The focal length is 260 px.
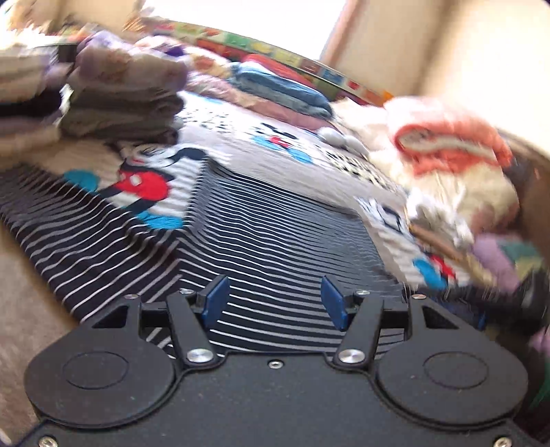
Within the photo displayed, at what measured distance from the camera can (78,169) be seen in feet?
0.911

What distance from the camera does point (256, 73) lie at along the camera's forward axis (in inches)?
44.20

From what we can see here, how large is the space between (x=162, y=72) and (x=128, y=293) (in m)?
0.357

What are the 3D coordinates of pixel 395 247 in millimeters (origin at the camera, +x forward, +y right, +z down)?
(448, 224, 49)

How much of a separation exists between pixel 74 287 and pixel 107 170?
220mm

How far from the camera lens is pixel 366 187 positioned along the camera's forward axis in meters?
0.708

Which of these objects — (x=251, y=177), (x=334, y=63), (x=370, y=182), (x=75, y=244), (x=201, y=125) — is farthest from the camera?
(x=334, y=63)

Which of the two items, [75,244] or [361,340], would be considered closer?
[361,340]

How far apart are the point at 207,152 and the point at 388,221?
422 mm

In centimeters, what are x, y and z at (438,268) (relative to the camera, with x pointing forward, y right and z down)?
(45.0, 33.5, 9.8)

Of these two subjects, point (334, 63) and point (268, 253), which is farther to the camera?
point (334, 63)

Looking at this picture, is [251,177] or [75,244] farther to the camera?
[251,177]

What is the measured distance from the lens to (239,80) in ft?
3.654

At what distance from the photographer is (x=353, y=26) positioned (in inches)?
53.64

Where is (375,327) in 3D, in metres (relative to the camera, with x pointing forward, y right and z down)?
(0.073, 0.032, 0.034)

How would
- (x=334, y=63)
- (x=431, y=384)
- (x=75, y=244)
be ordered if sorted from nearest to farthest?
(x=431, y=384), (x=75, y=244), (x=334, y=63)

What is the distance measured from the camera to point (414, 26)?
1.346 m

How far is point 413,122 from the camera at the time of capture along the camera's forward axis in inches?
33.70

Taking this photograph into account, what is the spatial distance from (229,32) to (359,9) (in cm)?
93.7

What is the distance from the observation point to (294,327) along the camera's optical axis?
0.704 feet

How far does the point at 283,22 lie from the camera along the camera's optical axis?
140.3 centimetres

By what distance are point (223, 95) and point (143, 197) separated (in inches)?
38.90

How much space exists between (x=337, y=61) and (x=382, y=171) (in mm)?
1026
